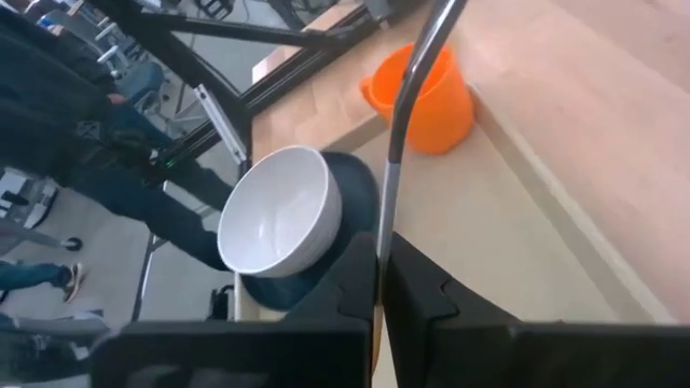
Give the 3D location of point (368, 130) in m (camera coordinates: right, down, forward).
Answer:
(0.031, -0.081, 0.451)

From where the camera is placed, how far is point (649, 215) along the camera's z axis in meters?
0.253

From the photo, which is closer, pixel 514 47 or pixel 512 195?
pixel 512 195

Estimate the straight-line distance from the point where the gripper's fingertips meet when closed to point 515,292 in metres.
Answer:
0.212

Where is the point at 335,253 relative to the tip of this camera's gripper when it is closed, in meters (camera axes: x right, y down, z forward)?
(-0.019, 0.044, 0.255)

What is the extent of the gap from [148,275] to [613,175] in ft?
6.494

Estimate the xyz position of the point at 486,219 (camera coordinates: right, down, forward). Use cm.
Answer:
(12.8, 2.3, 31.4)

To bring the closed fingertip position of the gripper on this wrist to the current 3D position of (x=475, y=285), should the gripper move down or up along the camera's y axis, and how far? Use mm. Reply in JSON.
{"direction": "down", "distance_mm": 57}

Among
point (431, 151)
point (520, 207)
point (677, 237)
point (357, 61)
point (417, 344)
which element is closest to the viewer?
point (417, 344)

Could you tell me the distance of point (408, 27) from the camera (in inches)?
21.40

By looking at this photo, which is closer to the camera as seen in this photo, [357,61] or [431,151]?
[431,151]

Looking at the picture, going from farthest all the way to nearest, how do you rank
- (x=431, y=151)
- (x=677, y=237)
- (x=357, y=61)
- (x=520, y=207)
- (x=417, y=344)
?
1. (x=357, y=61)
2. (x=431, y=151)
3. (x=520, y=207)
4. (x=677, y=237)
5. (x=417, y=344)

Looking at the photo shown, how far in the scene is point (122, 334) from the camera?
1.37 inches

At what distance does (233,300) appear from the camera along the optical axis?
412mm

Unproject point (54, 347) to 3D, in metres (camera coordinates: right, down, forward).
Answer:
(-0.815, 0.433, 0.978)

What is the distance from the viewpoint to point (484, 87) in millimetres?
398

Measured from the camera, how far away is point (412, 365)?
0.239 feet

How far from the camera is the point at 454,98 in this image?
318 mm

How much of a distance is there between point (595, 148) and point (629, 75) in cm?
8.1

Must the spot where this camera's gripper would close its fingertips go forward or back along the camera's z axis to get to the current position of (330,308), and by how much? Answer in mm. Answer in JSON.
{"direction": "back", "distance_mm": 47}

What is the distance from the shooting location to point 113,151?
0.644m

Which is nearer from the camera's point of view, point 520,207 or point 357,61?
point 520,207

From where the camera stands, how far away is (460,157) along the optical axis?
0.362m

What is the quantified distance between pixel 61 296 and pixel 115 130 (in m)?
2.215

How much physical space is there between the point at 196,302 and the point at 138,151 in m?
0.983

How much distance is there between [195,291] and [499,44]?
1.494 metres

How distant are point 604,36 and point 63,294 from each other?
9.453 feet
